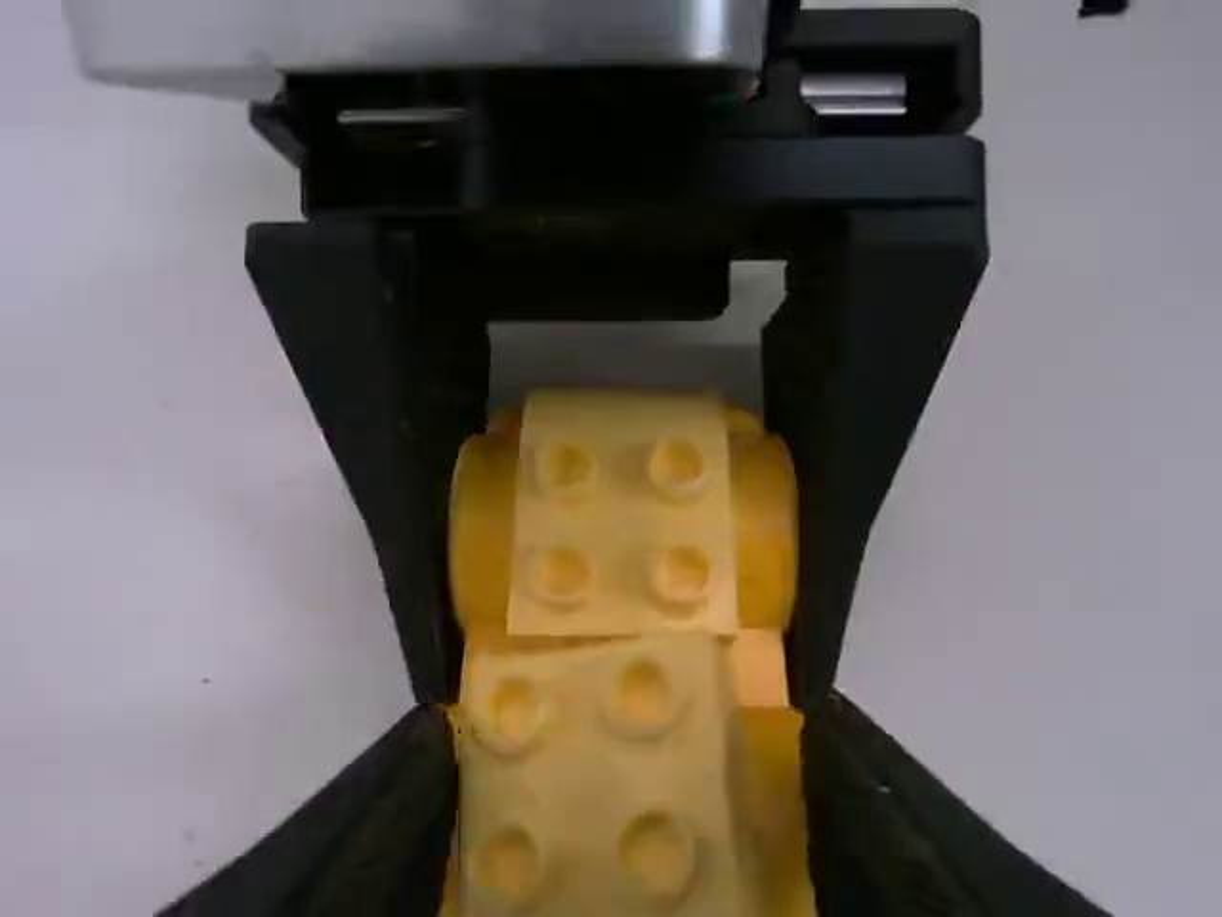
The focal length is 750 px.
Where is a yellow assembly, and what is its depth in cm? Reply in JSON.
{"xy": [604, 736], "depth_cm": 8.7}
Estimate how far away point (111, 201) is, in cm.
19.4
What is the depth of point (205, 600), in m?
0.143
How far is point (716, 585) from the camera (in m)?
0.095
